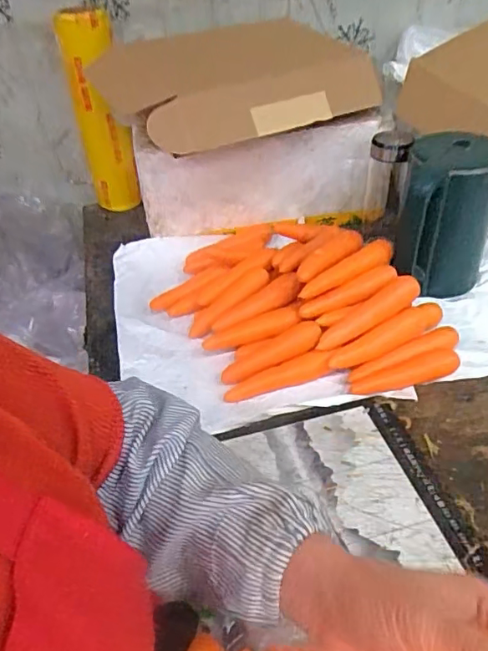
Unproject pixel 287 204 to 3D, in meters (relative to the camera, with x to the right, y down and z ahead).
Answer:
(0.082, -0.226, 1.021)

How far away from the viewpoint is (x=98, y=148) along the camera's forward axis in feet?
3.610

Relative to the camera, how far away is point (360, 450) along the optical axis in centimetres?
63.7

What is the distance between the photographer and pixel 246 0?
1070 mm

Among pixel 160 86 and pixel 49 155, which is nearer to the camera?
pixel 160 86

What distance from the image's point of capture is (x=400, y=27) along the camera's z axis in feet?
3.860

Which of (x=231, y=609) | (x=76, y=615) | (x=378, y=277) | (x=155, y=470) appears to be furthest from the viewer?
(x=378, y=277)

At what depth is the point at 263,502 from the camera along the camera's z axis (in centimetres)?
32.9

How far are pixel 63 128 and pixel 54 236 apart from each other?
0.215 metres

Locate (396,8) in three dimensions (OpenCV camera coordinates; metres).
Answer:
(0.313, -0.648, 1.145)

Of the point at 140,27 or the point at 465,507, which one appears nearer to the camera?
the point at 465,507

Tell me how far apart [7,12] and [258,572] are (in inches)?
41.42

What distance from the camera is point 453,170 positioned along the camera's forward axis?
74.1 cm

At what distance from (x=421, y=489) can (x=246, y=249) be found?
1.649 feet

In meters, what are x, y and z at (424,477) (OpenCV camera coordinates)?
(0.205, 0.173, 0.602)

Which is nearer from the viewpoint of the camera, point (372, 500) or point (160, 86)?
point (372, 500)

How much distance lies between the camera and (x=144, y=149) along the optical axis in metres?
0.910

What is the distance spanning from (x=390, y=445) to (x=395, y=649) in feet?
1.339

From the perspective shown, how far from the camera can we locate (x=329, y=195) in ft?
3.371

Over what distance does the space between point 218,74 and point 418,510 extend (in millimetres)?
722

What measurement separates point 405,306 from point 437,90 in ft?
1.440

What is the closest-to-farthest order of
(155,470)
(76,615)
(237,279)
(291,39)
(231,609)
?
1. (76,615)
2. (231,609)
3. (155,470)
4. (237,279)
5. (291,39)

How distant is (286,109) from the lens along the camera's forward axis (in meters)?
0.838
